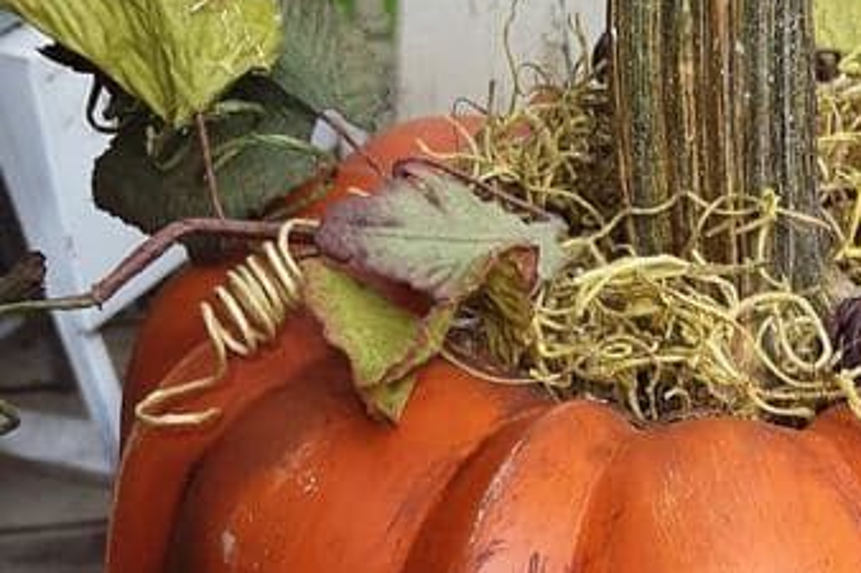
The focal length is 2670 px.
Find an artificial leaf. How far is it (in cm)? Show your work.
Position in the image: (434, 235)
Edges: (319, 227), (559, 243)
Apparent span = sqrt((559 - 319)^2 + (243 - 227)^2) = 241 px
Actual span ≈ 4.8 cm
Distance from the camera = focal length * actual span / apparent span = 2670 * 4.8 / 241 = 53.2 cm
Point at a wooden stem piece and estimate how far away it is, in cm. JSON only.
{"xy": [711, 47], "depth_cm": 55.5}
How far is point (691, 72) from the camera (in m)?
0.559
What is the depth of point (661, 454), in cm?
54.5
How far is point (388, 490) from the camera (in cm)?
55.6
